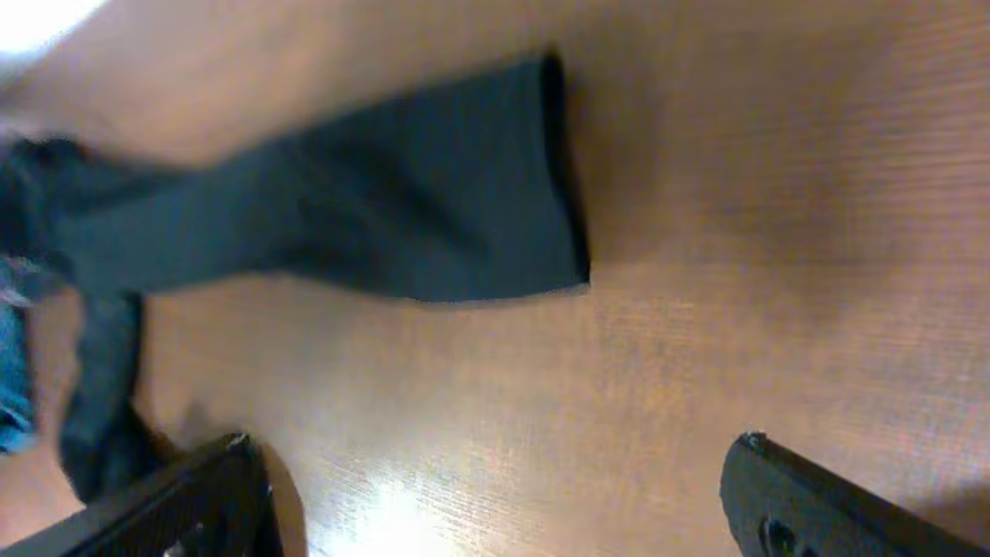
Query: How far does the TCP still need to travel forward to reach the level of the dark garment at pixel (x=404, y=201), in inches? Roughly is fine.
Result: 6
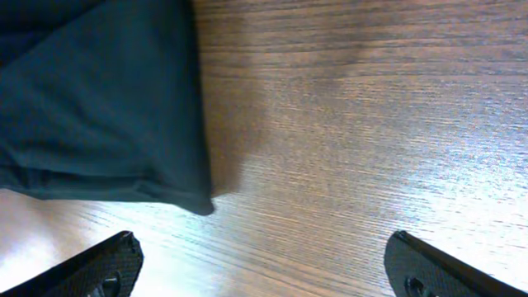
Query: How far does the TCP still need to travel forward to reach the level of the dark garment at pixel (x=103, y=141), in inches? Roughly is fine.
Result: 5
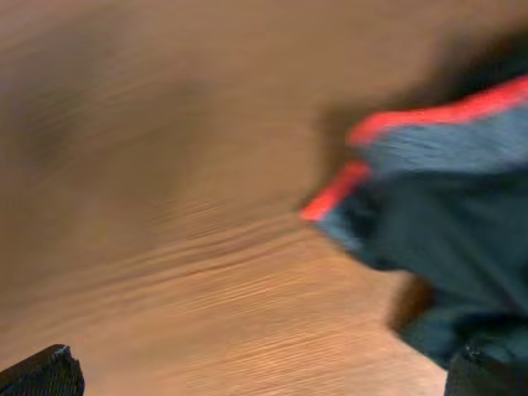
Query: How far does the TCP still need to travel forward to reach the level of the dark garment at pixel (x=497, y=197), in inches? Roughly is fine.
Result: 7
